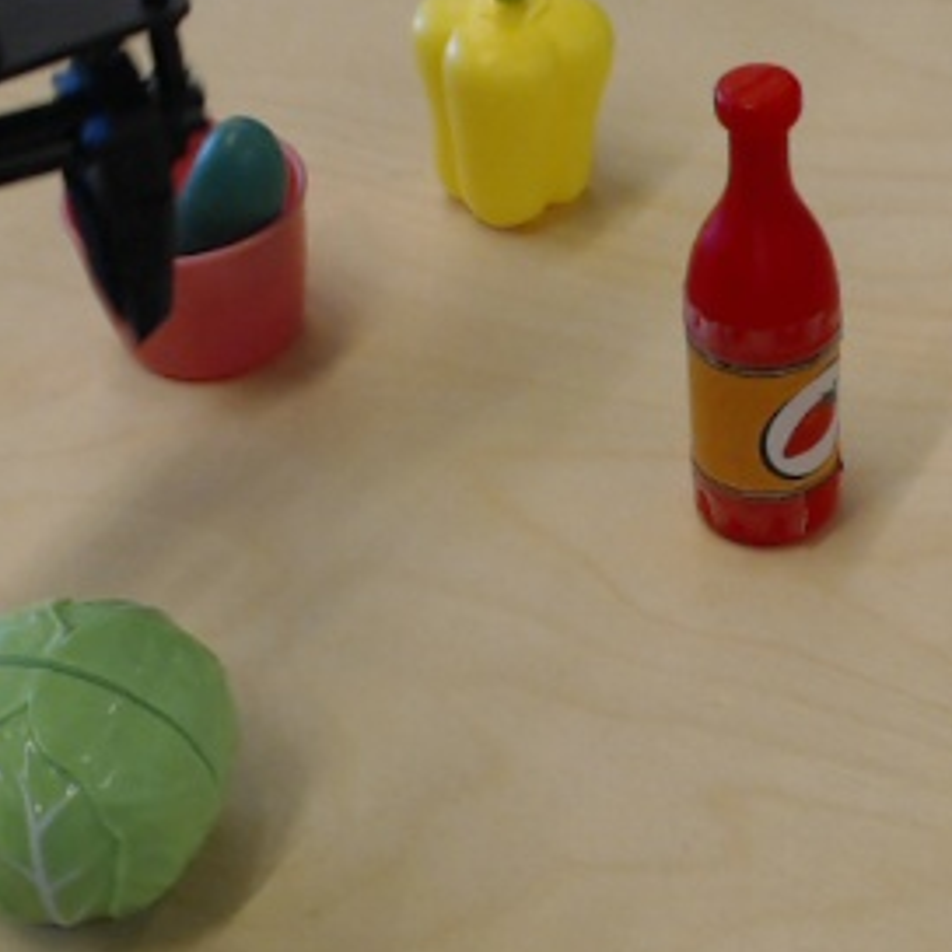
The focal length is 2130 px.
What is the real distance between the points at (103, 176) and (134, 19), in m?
0.029
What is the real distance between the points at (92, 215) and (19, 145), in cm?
3.0
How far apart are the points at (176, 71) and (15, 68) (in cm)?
3.4
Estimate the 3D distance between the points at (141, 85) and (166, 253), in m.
0.034
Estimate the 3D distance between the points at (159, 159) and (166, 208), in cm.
1.1
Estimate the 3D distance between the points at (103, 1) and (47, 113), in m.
0.024
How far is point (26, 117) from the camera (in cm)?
40.3
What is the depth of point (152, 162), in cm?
40.3
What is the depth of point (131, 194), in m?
0.405
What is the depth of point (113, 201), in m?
0.405
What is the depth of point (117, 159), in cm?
39.9
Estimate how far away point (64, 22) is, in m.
0.391
